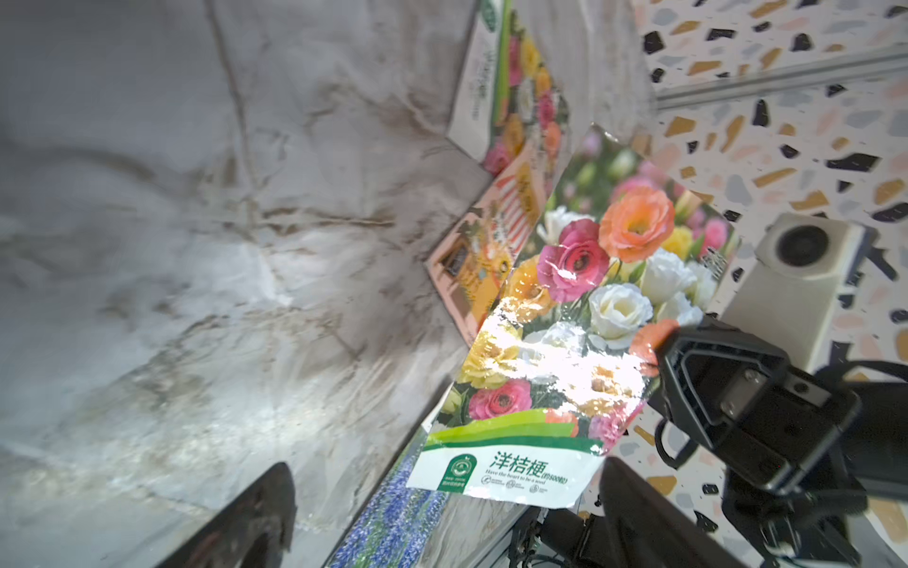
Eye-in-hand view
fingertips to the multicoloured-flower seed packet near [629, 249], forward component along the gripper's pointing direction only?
3.0 inches
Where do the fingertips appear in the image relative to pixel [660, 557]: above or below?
Above
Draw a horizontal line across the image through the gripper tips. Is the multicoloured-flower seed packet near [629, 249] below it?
No
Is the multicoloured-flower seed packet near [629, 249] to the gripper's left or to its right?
Right
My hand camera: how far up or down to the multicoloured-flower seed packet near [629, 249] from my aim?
1.6 inches up
